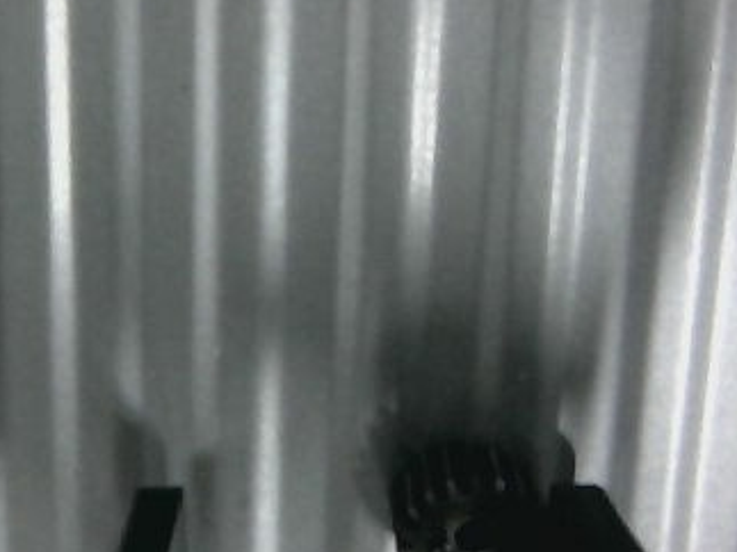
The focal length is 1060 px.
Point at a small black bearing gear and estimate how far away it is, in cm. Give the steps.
Pixel: (468, 514)
Edges: (395, 530), (544, 530)
Size in pixels = 544 - 395 = 149 px
Actual size: about 2.0 cm
Distance = focal length * actual size / size in pixels = 1060 * 2.0 / 149 = 14.2 cm
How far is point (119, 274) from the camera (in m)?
0.150
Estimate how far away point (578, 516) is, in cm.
14.2
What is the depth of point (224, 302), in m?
0.150
